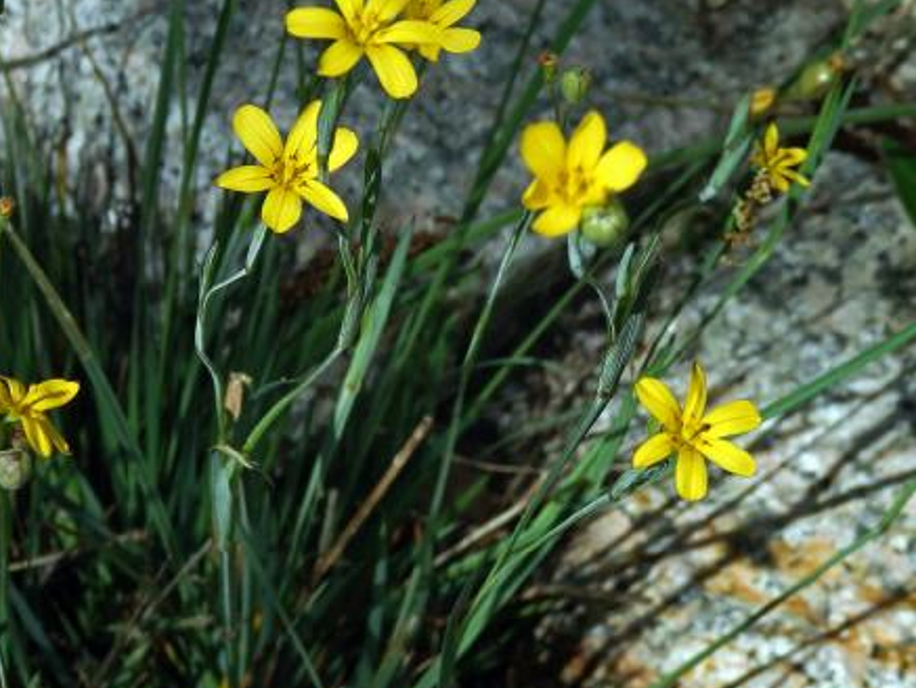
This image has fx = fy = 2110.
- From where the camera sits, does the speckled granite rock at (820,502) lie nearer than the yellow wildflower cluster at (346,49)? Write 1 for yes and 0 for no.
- 0
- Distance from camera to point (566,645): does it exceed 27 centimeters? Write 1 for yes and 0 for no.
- 1
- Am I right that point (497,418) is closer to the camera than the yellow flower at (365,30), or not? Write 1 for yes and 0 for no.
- 0
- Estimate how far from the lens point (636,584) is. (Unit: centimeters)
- Close to 46.0 centimeters.
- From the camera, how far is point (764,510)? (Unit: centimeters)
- 45.7 centimeters, roughly.
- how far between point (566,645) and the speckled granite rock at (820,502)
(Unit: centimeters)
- That's roughly 6.3 centimeters.
